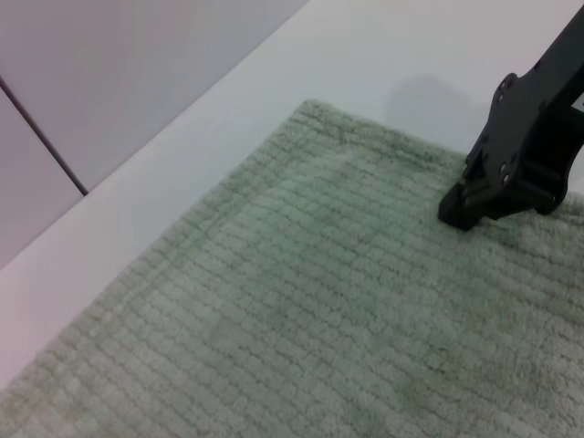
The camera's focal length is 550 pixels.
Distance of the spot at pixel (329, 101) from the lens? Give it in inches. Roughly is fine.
16
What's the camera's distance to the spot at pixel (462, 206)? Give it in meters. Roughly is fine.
0.29
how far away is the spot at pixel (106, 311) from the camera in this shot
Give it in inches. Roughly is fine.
13
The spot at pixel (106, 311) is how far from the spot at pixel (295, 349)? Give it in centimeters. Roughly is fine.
12
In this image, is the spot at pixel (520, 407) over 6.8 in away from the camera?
Yes.
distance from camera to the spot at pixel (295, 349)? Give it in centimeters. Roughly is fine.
28
